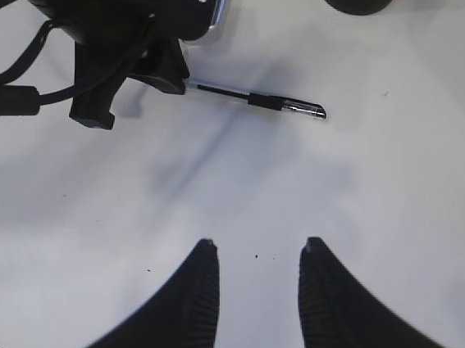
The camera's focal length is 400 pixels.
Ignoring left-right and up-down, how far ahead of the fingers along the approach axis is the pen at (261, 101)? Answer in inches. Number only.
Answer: 9.4
